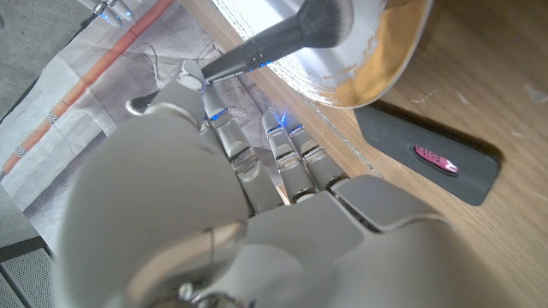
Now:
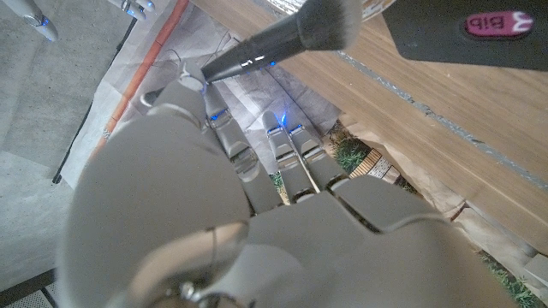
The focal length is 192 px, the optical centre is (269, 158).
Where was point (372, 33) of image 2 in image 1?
[344, 112]
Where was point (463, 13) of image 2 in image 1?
[413, 141]
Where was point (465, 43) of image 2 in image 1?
[413, 158]
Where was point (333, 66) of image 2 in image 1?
[309, 114]
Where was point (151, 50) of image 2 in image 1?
[124, 38]
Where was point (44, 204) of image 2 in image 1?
out of view
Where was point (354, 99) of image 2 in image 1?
[324, 143]
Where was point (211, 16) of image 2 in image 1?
[197, 21]
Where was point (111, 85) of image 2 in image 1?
[67, 64]
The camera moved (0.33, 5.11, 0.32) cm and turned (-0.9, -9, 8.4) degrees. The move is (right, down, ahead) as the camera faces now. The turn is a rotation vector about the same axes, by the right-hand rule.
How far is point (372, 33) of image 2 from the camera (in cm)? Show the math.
Same point in image 1: (344, 112)
Lens distortion: small, but non-square pixels can throw off triangulation
Depth by eye ≈ 19.1 cm
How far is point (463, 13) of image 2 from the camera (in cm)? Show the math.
Same point in image 1: (413, 141)
Lens distortion: small, but non-square pixels can throw off triangulation
Depth by eye ≈ 11.6 cm
